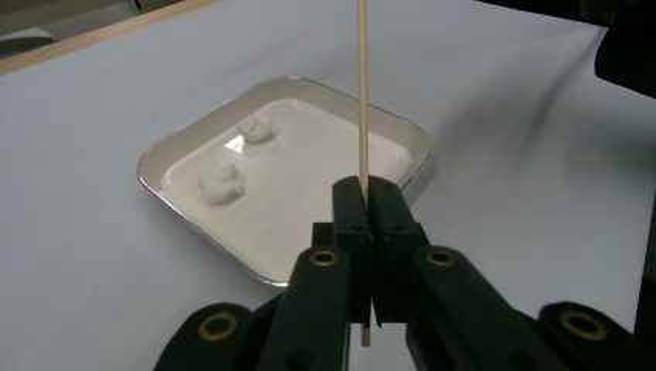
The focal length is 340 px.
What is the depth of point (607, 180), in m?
0.22
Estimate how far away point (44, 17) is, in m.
1.12
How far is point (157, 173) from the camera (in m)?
0.22
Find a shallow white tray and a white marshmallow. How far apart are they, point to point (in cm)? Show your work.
Shallow white tray: pixel (256, 224), depth ≈ 19.7 cm
White marshmallow: pixel (220, 184), depth ≈ 20.4 cm
Gap in the image plane ≈ 3.3 cm
Depth gap = 20.4 - 19.7 = 0.7 cm
Total distance = √(gap in the image plane² + depth gap²) = √(3.3² + 0.7²) = 3.4 cm
